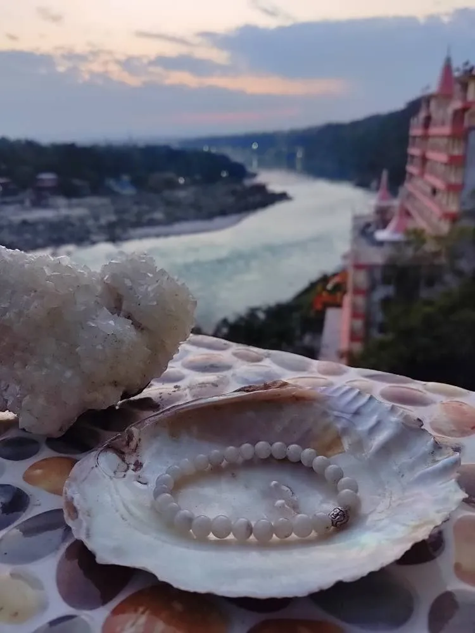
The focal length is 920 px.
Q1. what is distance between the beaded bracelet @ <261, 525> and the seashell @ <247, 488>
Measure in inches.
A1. 1.0 in.

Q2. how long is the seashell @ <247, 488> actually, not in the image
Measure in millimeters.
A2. 141 mm.

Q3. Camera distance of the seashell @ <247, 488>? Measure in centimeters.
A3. 33.8 cm.

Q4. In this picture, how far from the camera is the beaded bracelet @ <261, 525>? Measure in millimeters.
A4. 315 mm.

